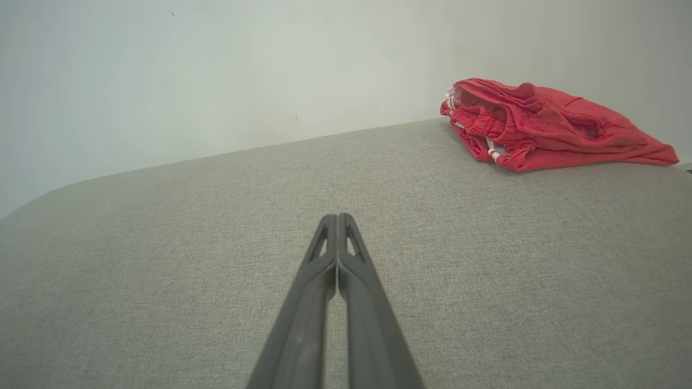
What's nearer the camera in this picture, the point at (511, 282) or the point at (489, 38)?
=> The point at (511, 282)
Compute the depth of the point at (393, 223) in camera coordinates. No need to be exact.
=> Roughly 25 centimeters
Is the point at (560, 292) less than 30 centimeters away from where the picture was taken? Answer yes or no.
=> Yes
